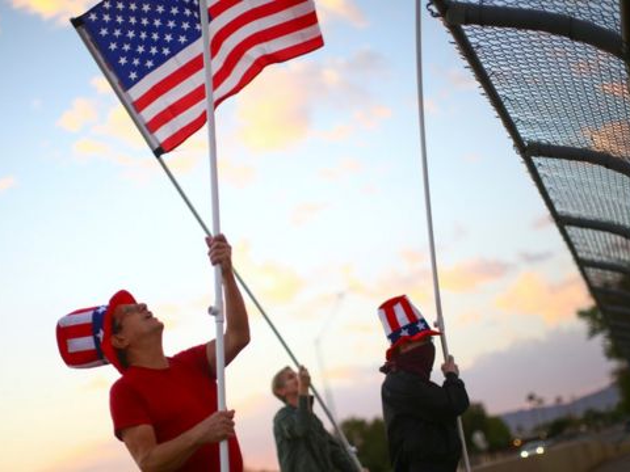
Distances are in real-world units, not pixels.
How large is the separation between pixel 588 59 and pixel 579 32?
2.40ft

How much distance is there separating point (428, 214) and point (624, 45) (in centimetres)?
318

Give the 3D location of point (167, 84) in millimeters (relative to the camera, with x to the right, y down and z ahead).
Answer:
(-861, -884, 5331)

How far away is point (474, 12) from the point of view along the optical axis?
4095mm

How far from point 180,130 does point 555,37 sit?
213 centimetres

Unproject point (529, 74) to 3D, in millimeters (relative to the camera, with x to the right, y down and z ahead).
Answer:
(1196, -904, 5161)

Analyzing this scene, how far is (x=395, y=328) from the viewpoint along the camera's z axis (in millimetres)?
5424

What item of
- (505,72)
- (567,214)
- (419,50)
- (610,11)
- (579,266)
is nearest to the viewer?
(610,11)

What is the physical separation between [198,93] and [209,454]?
2.33m

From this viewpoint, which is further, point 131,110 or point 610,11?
point 131,110

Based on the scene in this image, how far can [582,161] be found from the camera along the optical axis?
6.29 metres

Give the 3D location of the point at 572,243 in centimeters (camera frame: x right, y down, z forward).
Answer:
(297, 8, 1068)

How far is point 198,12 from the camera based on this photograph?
5.34 metres

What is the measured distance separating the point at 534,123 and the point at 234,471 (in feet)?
10.8

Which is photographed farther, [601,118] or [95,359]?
[601,118]

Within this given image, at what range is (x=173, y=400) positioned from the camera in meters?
3.72

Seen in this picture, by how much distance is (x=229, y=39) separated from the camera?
5.40 m

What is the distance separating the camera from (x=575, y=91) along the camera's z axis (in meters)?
5.19

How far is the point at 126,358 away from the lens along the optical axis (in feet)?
13.1

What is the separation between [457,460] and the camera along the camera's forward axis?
5274mm

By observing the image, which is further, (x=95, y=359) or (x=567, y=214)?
(x=567, y=214)

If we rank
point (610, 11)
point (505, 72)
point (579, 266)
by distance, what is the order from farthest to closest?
point (579, 266) → point (505, 72) → point (610, 11)

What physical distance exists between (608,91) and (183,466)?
2981 millimetres
